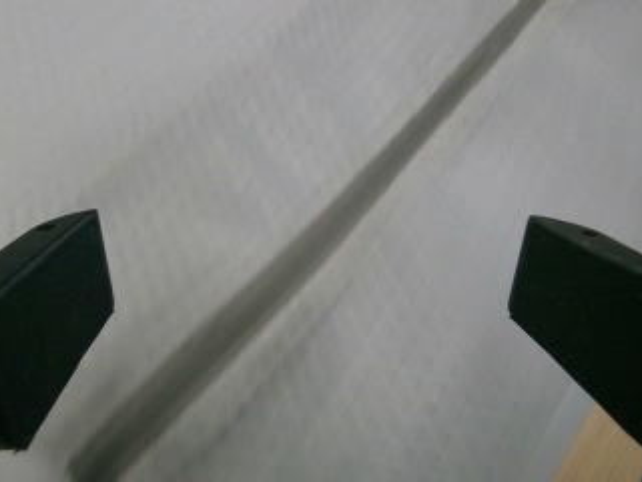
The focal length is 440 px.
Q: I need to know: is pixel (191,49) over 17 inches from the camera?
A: no
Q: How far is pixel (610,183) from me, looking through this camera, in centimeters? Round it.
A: I'd say 19 centimeters.
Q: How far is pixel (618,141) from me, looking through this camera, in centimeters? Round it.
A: Roughly 20 centimeters.
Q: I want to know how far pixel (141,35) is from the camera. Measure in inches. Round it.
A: Estimated at 7 inches.
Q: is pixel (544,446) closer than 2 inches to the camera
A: no
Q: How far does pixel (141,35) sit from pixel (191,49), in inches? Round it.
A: Somewhere around 1 inch.
